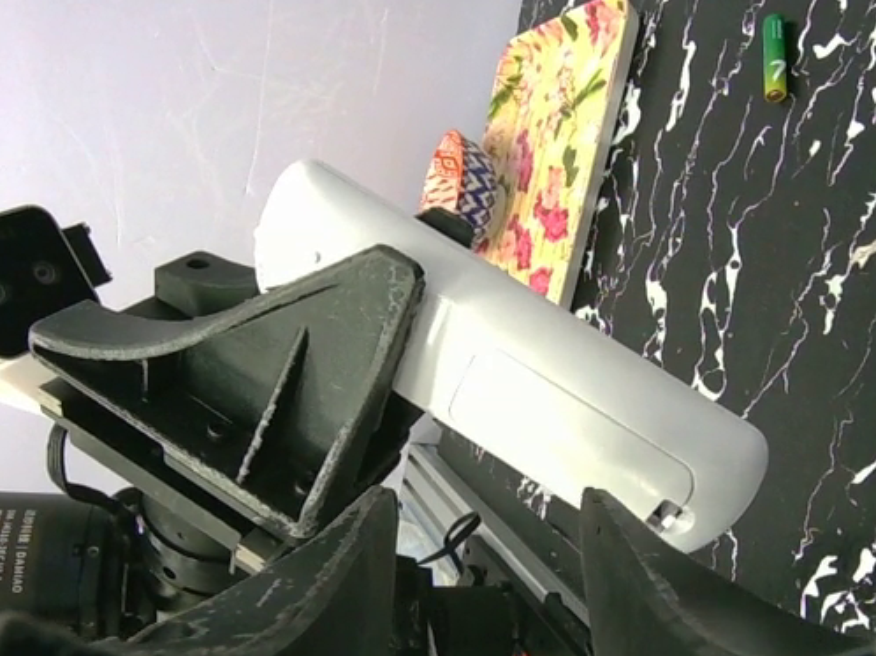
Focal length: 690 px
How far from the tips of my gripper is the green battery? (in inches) 12
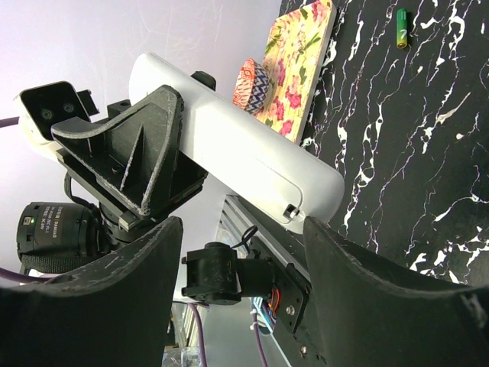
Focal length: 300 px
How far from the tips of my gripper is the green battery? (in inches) 13
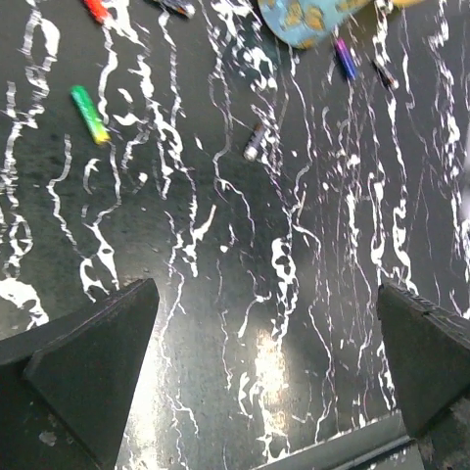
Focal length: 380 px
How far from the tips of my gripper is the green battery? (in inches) 9
